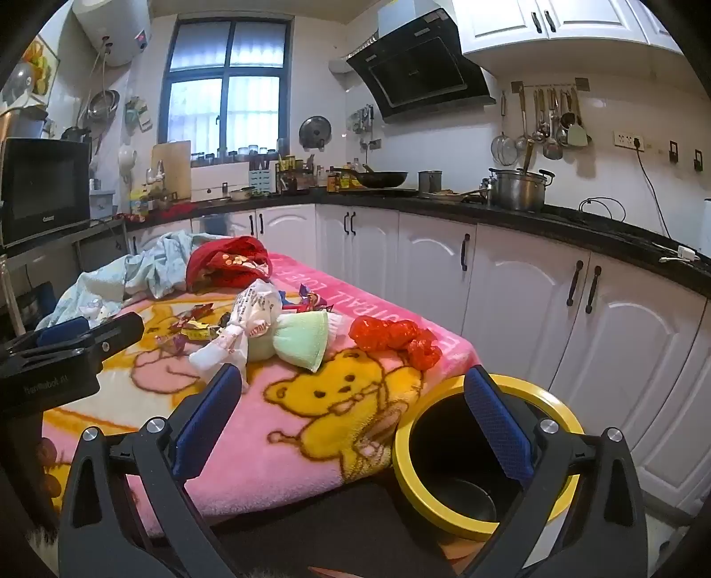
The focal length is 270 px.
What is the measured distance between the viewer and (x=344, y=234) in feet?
5.052

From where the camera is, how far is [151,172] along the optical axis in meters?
1.276

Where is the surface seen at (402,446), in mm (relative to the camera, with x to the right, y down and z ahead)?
(57, 180, 279)

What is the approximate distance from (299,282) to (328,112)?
2152mm

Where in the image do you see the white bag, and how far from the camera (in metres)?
[239,328], 0.311 metres

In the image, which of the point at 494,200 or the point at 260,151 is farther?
the point at 260,151

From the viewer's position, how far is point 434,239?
975mm

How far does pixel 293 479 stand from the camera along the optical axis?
20.5 centimetres

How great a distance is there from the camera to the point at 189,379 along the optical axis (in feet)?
1.011

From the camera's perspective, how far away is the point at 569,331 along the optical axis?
580 millimetres

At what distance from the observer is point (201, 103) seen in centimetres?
164.3

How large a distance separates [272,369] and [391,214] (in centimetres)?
96.7

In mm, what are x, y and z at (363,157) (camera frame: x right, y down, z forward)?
(81, -1085, 2009)

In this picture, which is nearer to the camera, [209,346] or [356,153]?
[209,346]

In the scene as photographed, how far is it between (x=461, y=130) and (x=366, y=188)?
2.255 feet

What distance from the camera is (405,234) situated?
1.116m

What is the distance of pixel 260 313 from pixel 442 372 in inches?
10.19

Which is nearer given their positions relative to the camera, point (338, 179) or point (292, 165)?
point (292, 165)
